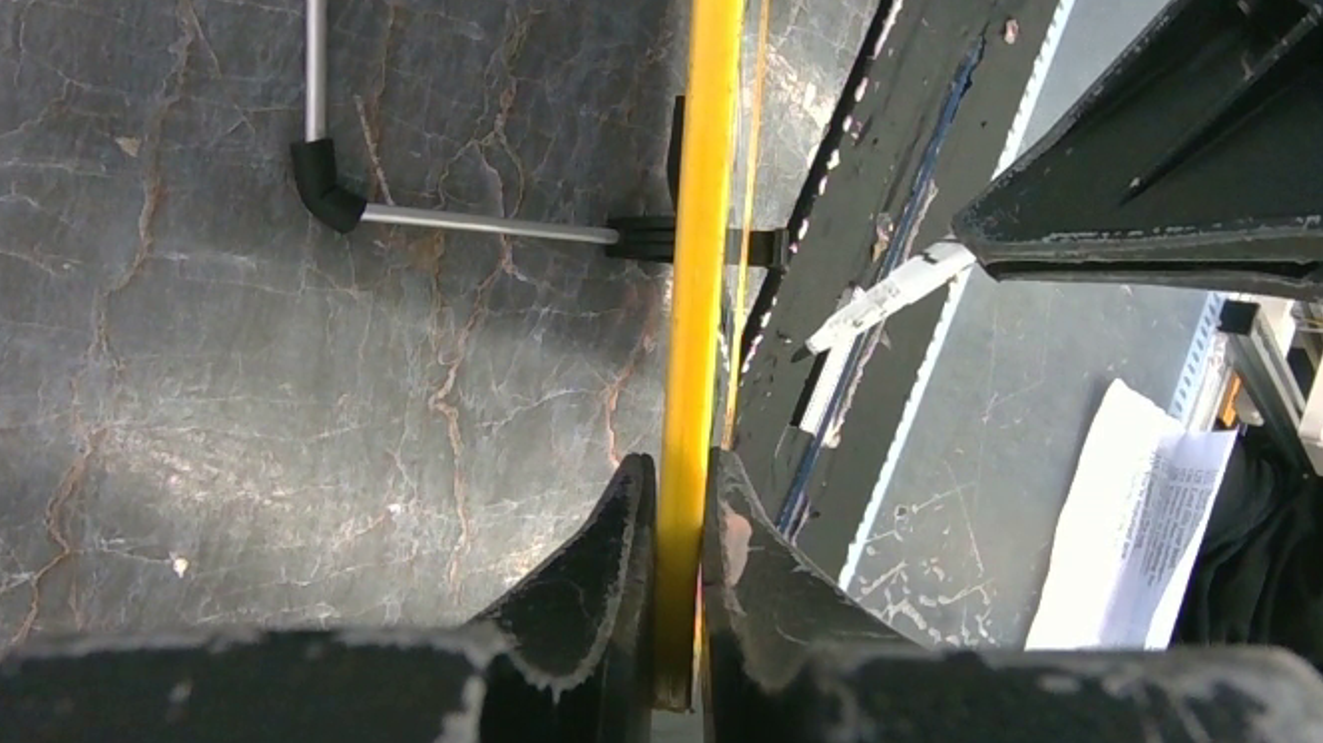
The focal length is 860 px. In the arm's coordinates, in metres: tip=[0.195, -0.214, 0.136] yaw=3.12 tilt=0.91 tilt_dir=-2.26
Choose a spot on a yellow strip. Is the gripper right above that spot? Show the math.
Yellow strip: at (718, 90)
Going straight down, the gripper lands at: (392, 351)
Error right in the image ≈ -0.021 m, ignoring height (the point only appears right of the landing spot because of the viewpoint)
Error up in the image ≈ 0.059 m
Image right, in the arm's axes = (cos(yaw), sin(yaw)) = (cos(3.12), sin(3.12)) = (-1.000, 0.022)
Image up, in the arm's axes = (-sin(yaw), cos(yaw)) = (-0.022, -1.000)
Move = error right · image right + error up · image up = -0.021 · (-1.000, 0.022) + 0.059 · (-0.022, -1.000) = (0.020, -0.059) m
Goal = tip + move = (0.195, -0.214) + (0.020, -0.059) = (0.215, -0.273) m
Distance to move = √(0.020² + (-0.059)²) = 0.062 m
Lined up (within 0.02 m)? 0.062 ≥ 0.02, so no
